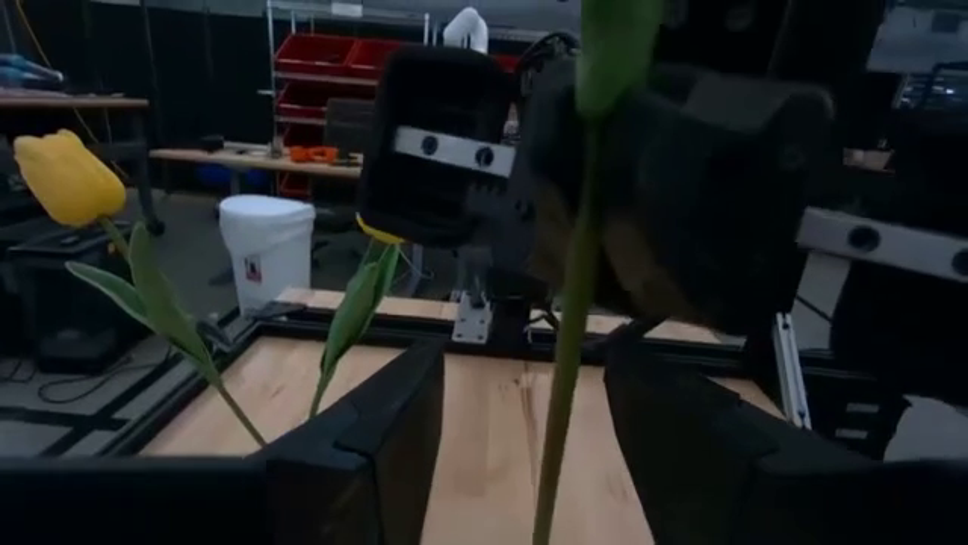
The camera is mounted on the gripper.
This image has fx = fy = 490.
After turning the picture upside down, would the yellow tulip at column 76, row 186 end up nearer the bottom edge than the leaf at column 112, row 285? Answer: yes
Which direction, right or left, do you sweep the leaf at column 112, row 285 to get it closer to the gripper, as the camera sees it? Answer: right
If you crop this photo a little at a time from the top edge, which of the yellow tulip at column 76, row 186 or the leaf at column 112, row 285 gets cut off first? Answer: the yellow tulip
